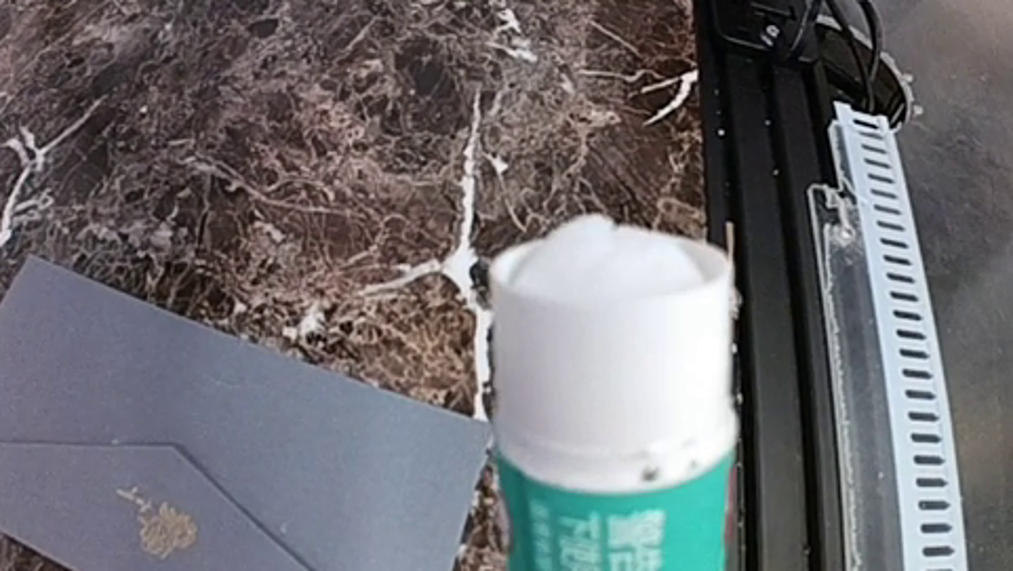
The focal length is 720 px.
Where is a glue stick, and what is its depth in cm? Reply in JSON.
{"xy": [611, 317], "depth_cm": 5.3}
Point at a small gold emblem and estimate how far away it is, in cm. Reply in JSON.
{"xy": [167, 527], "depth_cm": 21.5}
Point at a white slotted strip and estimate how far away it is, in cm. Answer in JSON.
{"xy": [910, 359], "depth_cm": 33.2}
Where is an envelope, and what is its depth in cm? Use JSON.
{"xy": [274, 502], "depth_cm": 23.0}
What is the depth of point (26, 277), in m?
0.241
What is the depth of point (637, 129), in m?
0.363
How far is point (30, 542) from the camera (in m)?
0.195
